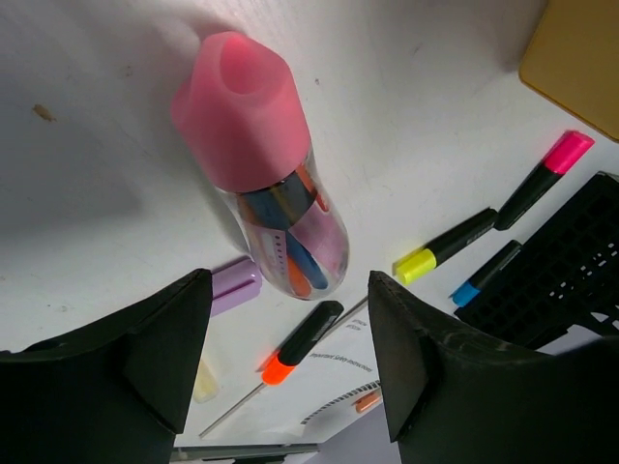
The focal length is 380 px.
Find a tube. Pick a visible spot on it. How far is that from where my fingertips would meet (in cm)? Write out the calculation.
Where the fingertips would meet: pixel (288, 278), depth ≈ 14.9 cm
Tube: pixel (262, 185), depth ≈ 13.0 cm
Ahead = object depth − fingertip depth = 13.0 − 14.9 = -1.9 cm
Right of the fingertips ≈ -0.8 cm
Down from the fingertips ≈ -3.4 cm
Distance = √(ahead² + right² + down²) = √((-1.9)² + (-0.8)² + (-3.4)²) = 4.0 cm
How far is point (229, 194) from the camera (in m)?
0.141
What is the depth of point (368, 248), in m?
0.291
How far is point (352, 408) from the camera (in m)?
0.702
